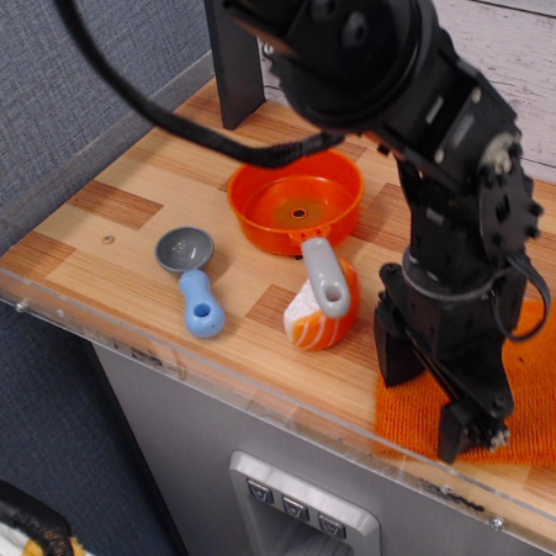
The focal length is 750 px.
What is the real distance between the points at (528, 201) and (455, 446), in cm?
12.2
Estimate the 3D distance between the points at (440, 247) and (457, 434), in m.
0.092
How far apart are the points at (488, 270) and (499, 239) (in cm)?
2.7
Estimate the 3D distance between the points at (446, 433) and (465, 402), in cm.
2.0
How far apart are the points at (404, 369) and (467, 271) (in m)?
0.116
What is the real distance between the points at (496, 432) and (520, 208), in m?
0.104
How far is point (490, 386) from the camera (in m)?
0.326
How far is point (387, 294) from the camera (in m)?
0.391
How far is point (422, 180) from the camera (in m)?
0.307
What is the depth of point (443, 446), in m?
0.359
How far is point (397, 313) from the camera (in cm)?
37.6
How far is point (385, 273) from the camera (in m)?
0.377
